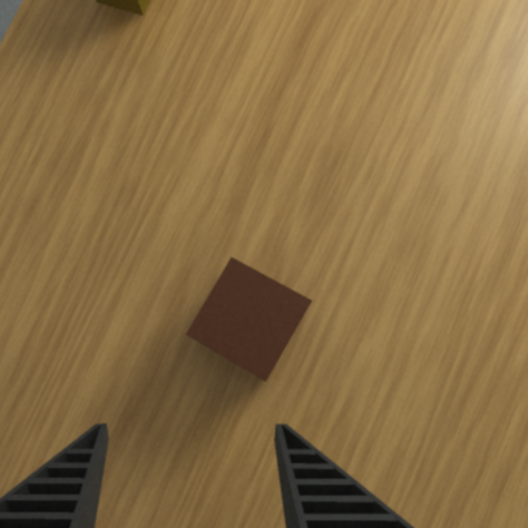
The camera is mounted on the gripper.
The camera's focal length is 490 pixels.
<question>How far do the fingertips need to slide left or right to match up with the block at 248,319? No need to be exact.</question>
<answer>2 centimeters right</answer>
<question>gripper pushed 7.9 centimeters where it points... still short of the block at 248,319? (Y/N)</question>
<answer>N</answer>
<question>What distance along the pointing axis separates the jaws from the surface at 476,524? No need to be exact.</question>
<answer>roughly 3 centimeters</answer>
<question>Tell me the gap between the fingertips and the surface at 75,49. No need to be exact.</question>
<answer>roughly 23 centimeters</answer>
<question>Fingertips to the surface at 377,407, what's the distance? No need to be exact.</question>
<answer>roughly 11 centimeters</answer>
